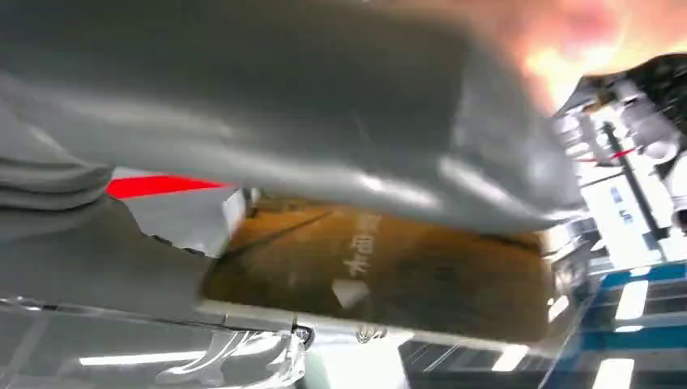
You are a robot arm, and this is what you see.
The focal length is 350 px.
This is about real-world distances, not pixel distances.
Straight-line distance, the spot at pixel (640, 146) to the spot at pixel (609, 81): 0.30m.
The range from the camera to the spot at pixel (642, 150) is 1.33m.
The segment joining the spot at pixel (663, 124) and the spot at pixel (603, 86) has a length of 0.27m.
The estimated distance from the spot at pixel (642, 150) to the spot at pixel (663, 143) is 0.06m.
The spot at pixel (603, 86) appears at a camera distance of 1.45m.
